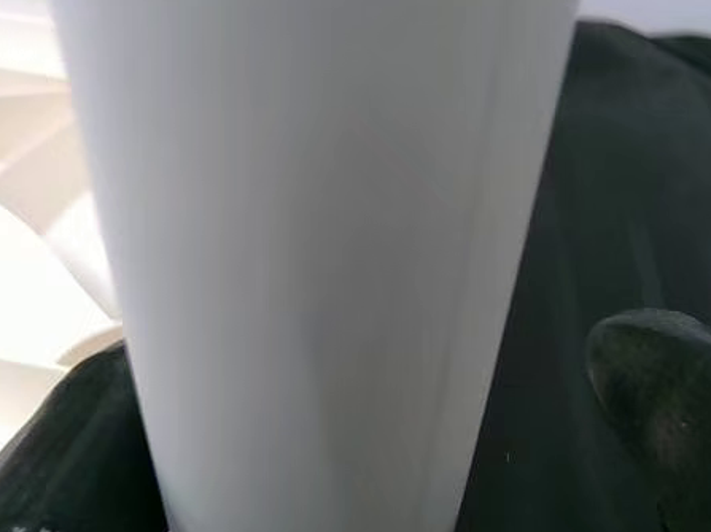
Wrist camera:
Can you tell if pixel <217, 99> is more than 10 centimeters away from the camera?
No
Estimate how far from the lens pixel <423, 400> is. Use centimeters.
About 5.7 centimeters
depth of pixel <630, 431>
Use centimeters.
About 8.7 centimeters
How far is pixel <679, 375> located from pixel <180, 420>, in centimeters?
About 5.9 centimeters
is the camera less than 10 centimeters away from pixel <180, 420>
Yes
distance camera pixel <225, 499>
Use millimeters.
About 61 millimeters
